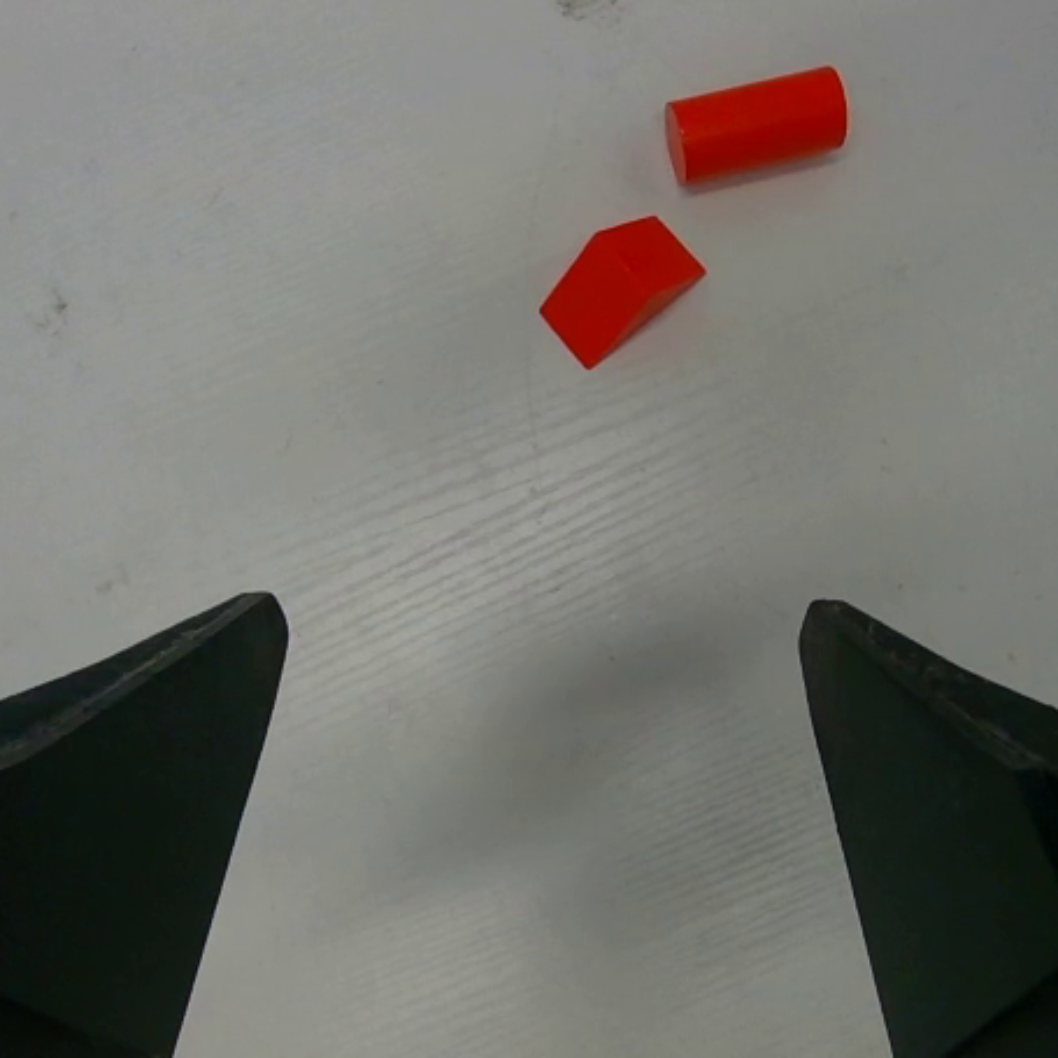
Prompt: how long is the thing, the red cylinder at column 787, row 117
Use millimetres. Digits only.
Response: 53

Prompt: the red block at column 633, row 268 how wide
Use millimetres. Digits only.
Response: 27

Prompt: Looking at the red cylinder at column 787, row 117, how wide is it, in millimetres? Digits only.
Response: 23

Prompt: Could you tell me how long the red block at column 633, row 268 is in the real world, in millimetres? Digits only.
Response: 44

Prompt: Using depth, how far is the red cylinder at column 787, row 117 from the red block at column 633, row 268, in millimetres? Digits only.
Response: 65

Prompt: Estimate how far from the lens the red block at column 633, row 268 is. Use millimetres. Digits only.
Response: 258

